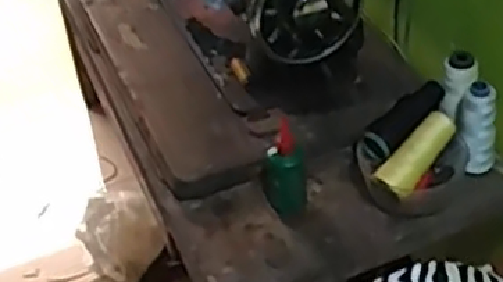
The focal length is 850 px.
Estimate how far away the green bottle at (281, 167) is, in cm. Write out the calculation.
Edges: (281, 118), (297, 214)
True span ~ 10.9 cm
Apparent span = sqrt((297 - 281)**2 + (214 - 118)**2) = 97 px
Depth = focal length * true span / apparent span = 850 * 10.9 / 97 = 95.5 cm
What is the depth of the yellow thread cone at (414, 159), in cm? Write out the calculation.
Edges: (452, 120), (387, 188)
True span ~ 10.5 cm
Apparent span = sqrt((452 - 387)**2 + (188 - 120)**2) = 94 px
Depth = focal length * true span / apparent span = 850 * 10.5 / 94 = 94.9 cm
